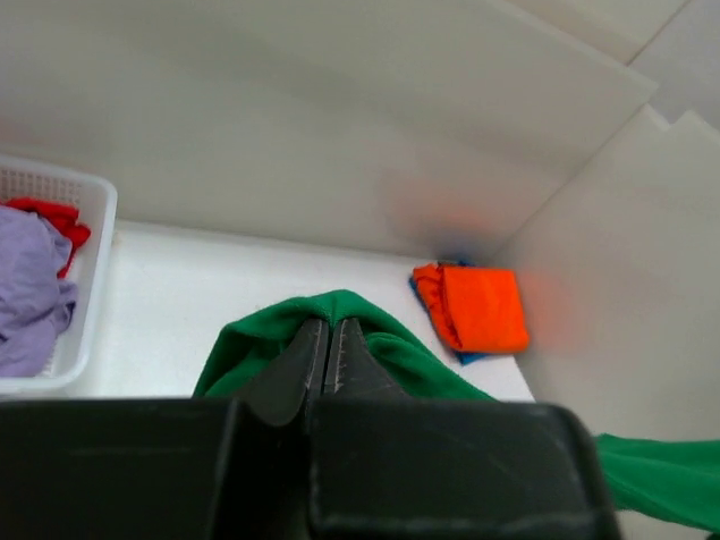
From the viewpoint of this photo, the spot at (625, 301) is 840 mm away.
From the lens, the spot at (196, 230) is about 829 mm away.
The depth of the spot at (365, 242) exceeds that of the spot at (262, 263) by 138 mm.
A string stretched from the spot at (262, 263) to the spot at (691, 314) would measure 751 mm.
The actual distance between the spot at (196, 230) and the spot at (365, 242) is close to 358 mm.
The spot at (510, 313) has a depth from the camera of 1029 mm.
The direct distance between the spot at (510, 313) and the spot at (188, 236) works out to 715 mm.
